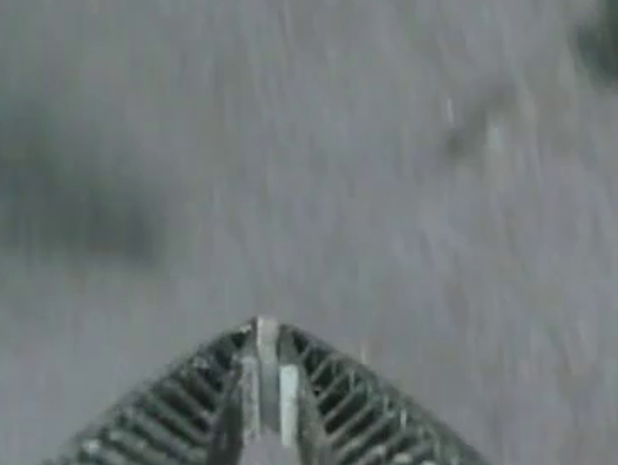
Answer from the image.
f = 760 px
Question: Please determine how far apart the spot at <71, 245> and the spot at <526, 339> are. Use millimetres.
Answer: 93

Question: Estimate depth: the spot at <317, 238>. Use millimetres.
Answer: 144

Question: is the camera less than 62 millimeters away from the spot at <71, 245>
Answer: No.

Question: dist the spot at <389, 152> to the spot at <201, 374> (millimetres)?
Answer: 51

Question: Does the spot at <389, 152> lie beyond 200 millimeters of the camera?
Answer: No.

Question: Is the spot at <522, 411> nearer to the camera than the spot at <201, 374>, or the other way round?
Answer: spot at <201, 374>

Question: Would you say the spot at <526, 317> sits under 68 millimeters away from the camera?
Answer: No.

